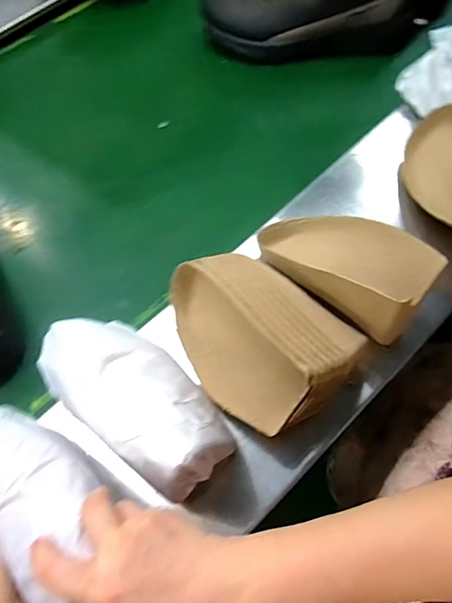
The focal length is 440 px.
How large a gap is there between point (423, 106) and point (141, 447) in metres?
0.557

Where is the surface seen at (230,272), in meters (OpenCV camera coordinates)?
(0.006, -0.025, 0.418)

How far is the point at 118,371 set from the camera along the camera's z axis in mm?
389

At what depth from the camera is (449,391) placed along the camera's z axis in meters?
0.567

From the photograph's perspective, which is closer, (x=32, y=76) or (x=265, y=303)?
(x=265, y=303)

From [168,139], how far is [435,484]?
34.13 inches

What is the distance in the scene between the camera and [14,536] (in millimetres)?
331

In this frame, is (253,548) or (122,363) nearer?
(253,548)

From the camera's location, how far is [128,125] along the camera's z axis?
946 mm

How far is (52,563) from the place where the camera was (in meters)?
0.281

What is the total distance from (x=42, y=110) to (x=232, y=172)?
35.9 centimetres

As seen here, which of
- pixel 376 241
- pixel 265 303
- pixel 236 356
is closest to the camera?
pixel 265 303

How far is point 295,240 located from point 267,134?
17.75 inches

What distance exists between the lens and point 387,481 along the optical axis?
1.682 ft

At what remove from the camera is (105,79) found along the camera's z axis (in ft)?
2.961

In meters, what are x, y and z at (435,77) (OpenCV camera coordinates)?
(0.274, -0.287, 0.576)

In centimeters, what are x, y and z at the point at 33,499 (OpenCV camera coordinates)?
(-14.6, 15.4, 33.8)

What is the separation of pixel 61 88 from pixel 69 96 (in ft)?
0.059

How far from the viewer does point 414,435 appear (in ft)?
1.767

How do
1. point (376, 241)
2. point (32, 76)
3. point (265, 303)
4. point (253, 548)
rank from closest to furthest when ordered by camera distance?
point (253, 548), point (265, 303), point (376, 241), point (32, 76)

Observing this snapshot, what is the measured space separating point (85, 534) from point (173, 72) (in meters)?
0.888

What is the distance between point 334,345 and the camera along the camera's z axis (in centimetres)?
38.0

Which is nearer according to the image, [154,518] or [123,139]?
[154,518]
